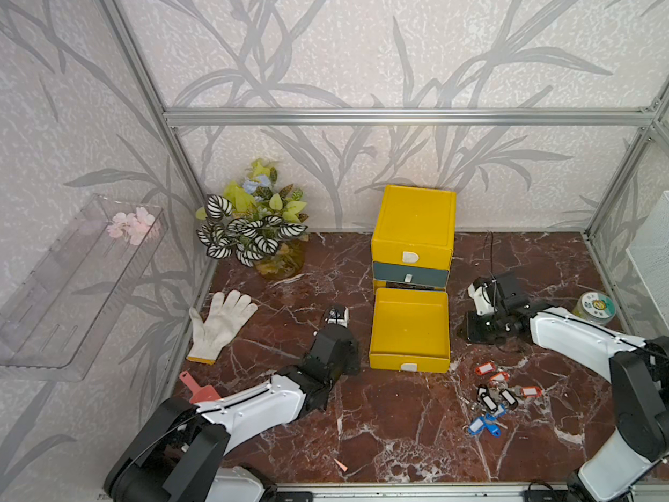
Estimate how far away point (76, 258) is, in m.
0.73
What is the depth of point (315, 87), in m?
0.93
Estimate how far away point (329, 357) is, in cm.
68.6
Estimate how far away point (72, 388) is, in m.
0.71
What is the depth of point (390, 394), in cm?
90.2
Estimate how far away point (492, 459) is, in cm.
81.5
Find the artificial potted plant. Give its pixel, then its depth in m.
(259, 222), 0.879 m
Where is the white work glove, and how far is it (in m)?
(228, 313), 1.036 m
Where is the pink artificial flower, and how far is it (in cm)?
(135, 225), 78.3 cm
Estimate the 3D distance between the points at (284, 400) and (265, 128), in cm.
71.0
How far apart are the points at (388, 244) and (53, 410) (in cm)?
68.5
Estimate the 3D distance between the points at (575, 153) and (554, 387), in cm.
61.9
